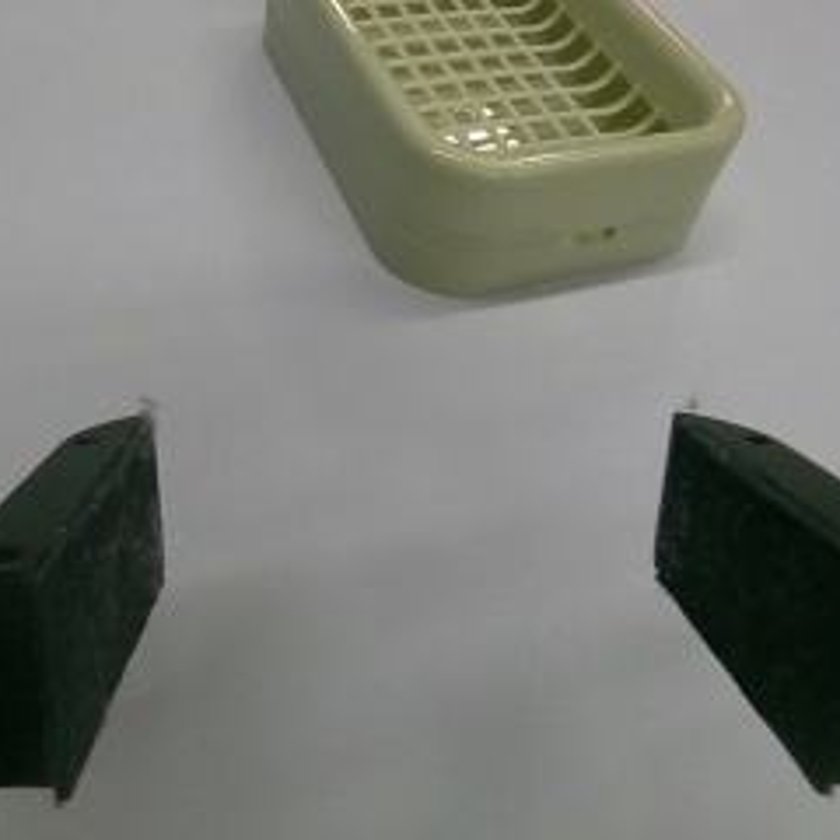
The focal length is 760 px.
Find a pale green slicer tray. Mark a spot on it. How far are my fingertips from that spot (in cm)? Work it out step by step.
Where the fingertips would meet: pixel (397, 471), depth ≈ 11.4 cm
Pale green slicer tray: pixel (526, 124), depth ≈ 18.3 cm
Forward = object depth - fingertip depth = 18.3 - 11.4 = 6.9 cm
Right of the fingertips ≈ 3.7 cm
Down from the fingertips ≈ -7.9 cm
Straight-line distance = √(forward² + right² + down²) = √(6.9² + 3.7² + (-7.9)²) = 11.1 cm
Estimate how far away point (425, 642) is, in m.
0.127
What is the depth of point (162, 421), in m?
0.146
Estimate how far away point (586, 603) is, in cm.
13.3
